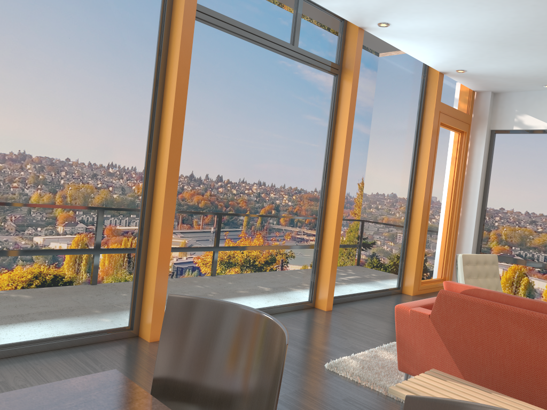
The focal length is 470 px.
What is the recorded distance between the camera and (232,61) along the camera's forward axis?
423 centimetres

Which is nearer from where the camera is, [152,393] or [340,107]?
[152,393]

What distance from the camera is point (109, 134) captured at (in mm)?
3492

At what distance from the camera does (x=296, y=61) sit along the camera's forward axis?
15.8 ft

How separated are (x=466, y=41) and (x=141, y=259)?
4.18 meters

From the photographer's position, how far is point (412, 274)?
6.67 m

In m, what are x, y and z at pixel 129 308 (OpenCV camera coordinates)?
(-1.14, 0.85, 3.75)

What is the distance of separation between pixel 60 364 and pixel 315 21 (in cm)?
394

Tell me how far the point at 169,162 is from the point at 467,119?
5.42 meters

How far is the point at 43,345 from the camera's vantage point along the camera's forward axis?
3269mm

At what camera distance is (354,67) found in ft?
17.0

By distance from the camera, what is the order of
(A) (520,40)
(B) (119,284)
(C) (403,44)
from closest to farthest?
(B) (119,284), (A) (520,40), (C) (403,44)

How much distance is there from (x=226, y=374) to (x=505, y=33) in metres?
4.92

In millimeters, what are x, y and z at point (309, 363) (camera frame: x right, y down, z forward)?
(274, 1241, 3605)

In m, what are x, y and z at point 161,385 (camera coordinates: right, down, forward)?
(-0.32, 0.53, 1.37)

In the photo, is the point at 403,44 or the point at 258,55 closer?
the point at 258,55

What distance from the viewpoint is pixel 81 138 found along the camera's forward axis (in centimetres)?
335

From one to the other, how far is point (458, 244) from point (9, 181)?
653 centimetres

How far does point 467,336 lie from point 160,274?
2.23m

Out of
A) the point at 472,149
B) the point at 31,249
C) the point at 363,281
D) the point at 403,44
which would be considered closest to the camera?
the point at 31,249

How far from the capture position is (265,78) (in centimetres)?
453

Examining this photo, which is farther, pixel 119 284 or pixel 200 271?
pixel 200 271

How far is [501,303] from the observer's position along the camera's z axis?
105 inches
